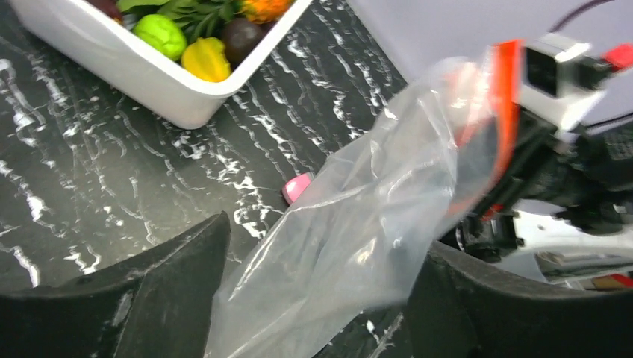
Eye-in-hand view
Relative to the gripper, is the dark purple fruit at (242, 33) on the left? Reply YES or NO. YES
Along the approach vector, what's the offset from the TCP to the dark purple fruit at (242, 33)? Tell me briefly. Roughly 13.8 in.
